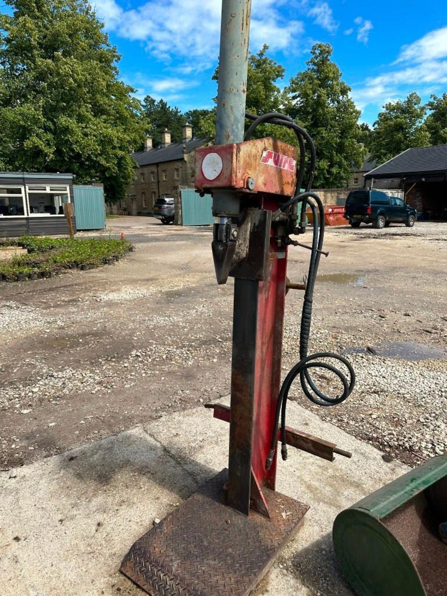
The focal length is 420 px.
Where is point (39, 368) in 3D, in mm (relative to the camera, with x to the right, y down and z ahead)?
(-2003, 768, 4547)

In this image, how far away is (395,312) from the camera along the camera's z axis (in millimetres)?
6824

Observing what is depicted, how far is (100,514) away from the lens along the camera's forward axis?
242cm

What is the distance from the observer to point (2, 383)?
4.19 meters

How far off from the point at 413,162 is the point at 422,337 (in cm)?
3018

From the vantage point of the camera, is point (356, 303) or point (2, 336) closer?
point (2, 336)

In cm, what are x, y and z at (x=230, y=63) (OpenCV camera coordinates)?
(3, -102, 182)

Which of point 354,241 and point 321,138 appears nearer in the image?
point 354,241

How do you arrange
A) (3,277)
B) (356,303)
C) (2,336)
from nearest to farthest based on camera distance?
(2,336), (356,303), (3,277)

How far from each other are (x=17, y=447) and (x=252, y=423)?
2.00 m

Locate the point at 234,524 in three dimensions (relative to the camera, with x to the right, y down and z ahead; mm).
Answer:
(58, 1192, 2201)

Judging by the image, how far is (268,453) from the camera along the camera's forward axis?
2.37 metres

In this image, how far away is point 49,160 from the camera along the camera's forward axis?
83.8 ft

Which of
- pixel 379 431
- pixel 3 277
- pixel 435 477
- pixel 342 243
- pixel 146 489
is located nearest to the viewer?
pixel 435 477

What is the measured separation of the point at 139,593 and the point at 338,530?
970 mm

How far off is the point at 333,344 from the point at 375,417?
6.04 feet

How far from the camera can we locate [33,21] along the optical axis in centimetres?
2559

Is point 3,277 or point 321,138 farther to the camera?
point 321,138

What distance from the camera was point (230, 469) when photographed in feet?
7.41

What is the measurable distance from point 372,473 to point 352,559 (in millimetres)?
969

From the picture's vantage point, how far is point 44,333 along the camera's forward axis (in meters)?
5.72

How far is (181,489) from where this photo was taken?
8.60ft

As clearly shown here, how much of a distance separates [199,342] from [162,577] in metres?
3.48
